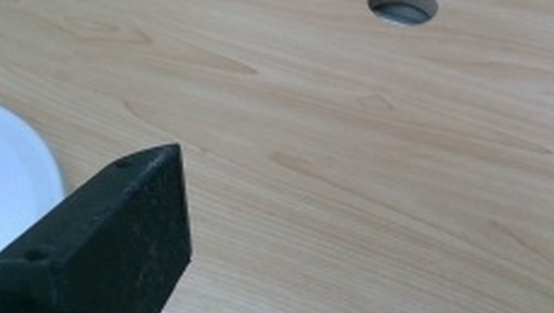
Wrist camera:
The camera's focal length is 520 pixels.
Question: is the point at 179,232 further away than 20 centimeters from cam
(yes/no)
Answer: No.

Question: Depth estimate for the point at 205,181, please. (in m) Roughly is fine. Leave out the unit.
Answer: 0.27

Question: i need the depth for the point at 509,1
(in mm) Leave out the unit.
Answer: 348

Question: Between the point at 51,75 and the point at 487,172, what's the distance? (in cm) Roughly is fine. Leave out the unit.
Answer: 25

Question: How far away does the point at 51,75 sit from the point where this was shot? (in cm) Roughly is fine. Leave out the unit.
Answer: 32

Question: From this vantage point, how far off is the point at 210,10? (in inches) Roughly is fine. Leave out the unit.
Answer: 14

